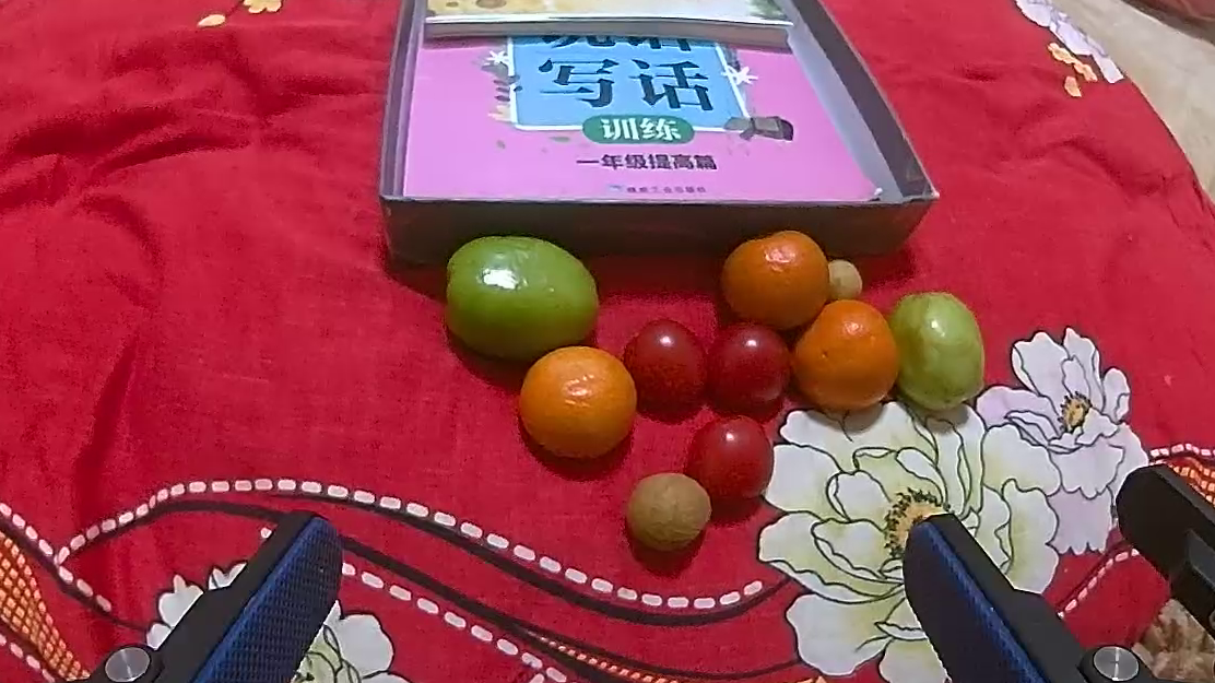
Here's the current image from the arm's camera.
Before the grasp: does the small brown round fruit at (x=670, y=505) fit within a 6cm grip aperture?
yes
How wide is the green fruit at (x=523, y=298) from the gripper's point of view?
Probably around 5.1cm.
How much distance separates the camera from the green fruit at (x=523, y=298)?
Its depth is about 21.9cm.
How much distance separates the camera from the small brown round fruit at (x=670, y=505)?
Roughly 20.4cm from the viewpoint.
